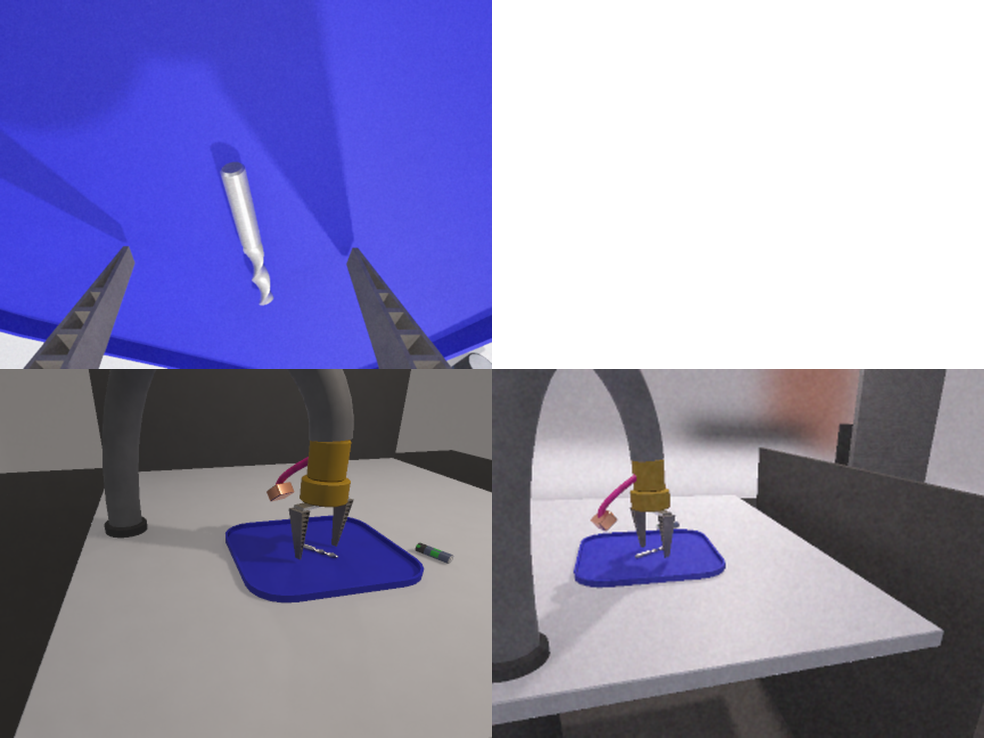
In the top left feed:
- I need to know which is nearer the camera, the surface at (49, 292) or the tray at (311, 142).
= tray at (311, 142)
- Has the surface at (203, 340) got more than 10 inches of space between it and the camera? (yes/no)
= no
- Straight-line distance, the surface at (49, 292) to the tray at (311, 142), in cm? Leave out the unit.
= 17.4
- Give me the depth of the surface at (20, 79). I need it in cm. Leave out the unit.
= 8.4
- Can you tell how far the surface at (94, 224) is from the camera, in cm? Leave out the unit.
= 12.2
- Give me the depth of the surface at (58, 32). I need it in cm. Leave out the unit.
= 7.6
